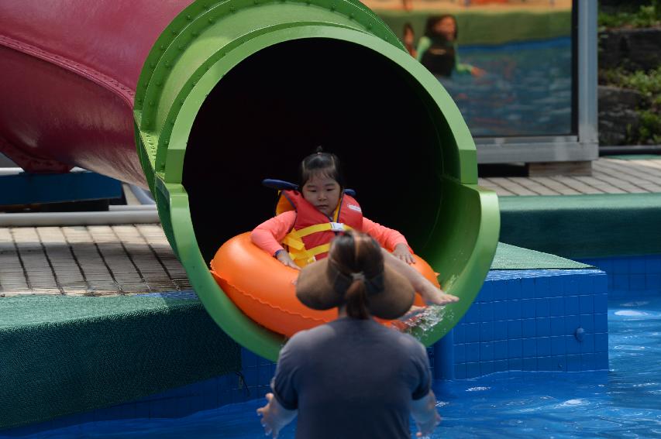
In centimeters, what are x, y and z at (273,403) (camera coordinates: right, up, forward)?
(-13, -42, 502)

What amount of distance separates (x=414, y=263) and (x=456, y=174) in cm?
100

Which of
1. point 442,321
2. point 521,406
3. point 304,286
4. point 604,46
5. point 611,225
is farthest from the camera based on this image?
point 604,46

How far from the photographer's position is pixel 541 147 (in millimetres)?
18922

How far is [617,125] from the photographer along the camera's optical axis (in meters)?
26.3

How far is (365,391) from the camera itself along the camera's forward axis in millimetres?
4816

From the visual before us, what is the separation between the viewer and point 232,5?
993 centimetres

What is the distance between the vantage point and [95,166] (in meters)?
12.4

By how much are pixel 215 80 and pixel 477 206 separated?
1.13 meters

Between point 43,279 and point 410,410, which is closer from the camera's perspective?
point 410,410

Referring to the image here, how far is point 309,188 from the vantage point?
9.45 m

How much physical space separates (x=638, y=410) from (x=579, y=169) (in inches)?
381

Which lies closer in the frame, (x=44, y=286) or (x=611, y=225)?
(x=44, y=286)

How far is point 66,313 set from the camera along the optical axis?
8.79 meters

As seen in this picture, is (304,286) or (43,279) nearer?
(304,286)

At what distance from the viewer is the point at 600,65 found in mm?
28516

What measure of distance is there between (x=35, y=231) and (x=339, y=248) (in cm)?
992

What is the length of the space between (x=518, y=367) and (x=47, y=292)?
2.29 meters

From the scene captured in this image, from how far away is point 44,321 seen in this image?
840 cm

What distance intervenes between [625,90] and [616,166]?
650 centimetres

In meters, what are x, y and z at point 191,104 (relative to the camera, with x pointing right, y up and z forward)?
(-0.52, 0.43, 8.25)

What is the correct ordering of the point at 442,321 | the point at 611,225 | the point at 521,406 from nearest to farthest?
the point at 442,321, the point at 521,406, the point at 611,225

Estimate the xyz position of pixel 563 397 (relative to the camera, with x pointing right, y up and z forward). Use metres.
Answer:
(1.06, -0.81, 10.12)
